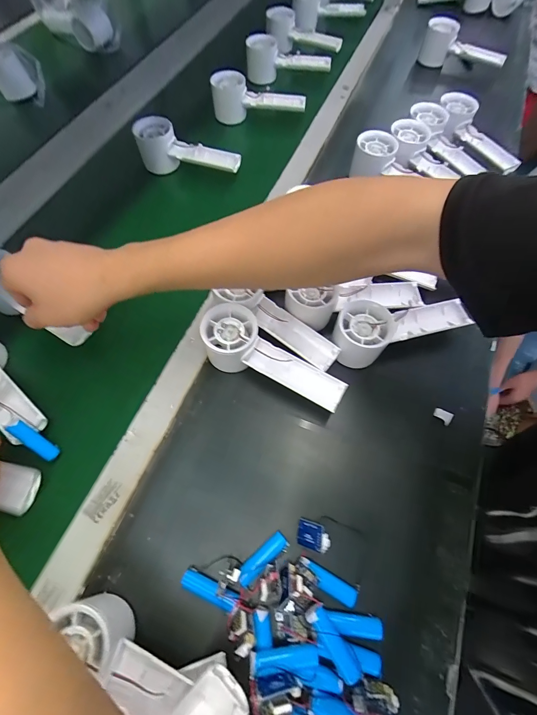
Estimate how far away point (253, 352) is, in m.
0.315
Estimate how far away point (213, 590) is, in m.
0.266
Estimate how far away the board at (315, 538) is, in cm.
28.4
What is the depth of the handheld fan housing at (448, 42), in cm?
61.4
